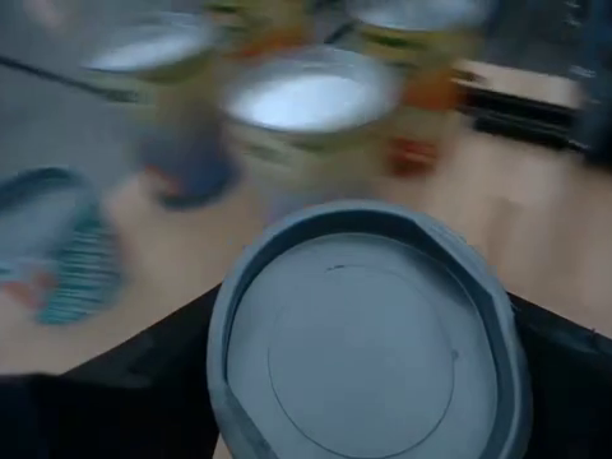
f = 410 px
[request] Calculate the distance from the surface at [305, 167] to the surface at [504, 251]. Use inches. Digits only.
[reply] 12.4
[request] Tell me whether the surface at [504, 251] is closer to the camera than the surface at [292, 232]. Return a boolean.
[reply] false
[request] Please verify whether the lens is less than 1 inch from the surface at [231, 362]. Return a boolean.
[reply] false
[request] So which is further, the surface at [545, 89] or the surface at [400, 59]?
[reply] surface at [545, 89]
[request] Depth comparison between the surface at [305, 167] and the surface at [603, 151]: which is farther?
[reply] surface at [603, 151]
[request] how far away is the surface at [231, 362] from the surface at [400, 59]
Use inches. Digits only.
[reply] 7.6
